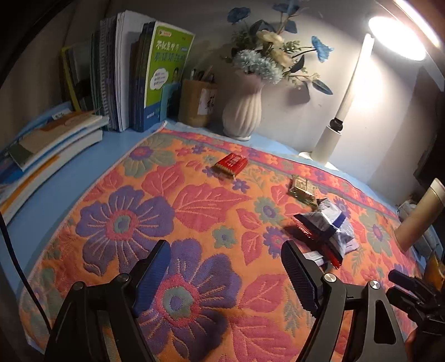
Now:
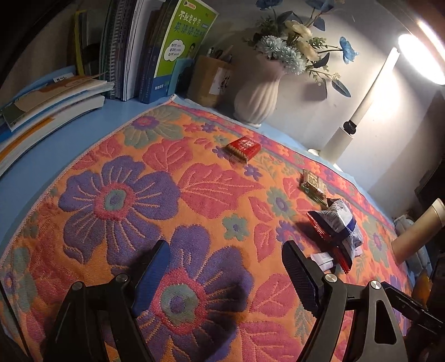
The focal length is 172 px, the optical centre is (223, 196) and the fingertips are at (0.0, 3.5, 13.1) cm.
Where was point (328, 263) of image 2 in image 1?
[317, 260]
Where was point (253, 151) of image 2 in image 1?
[240, 166]
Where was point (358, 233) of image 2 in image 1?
[347, 229]
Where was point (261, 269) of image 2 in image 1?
[249, 271]
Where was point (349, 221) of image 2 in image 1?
[335, 219]
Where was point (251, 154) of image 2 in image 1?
[237, 169]
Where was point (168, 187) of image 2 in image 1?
[165, 209]
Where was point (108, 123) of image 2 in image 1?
[109, 155]
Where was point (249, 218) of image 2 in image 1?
[236, 228]
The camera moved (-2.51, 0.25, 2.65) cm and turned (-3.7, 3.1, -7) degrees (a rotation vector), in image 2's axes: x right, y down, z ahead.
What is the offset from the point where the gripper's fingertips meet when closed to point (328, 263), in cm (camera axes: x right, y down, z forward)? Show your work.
Same point in image 1: (317, 260)
Lens distortion: too large to triangulate
Estimated depth ≈ 16.0 cm
Right of the camera ≈ 12.0 cm
Down from the camera ≈ 7.7 cm
Offset = (right, down, depth) - fingertips = (12.0, 7.7, 16.0) - (0.0, 3.5, 13.1) = (12.0, 4.2, 2.9) cm
If I closed now, would that point be between the fingertips? no
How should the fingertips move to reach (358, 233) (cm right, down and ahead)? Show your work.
Same point in image 1: (347, 229)
Lens distortion: too large to triangulate
Estimated depth ≈ 16.6 cm
Right of the camera ≈ 17.2 cm
Down from the camera ≈ 4.7 cm
Offset = (right, down, depth) - fingertips = (17.2, 4.7, 16.6) - (0.0, 3.5, 13.1) = (17.2, 1.2, 3.5) cm
If I closed now, would that point be between the fingertips? no
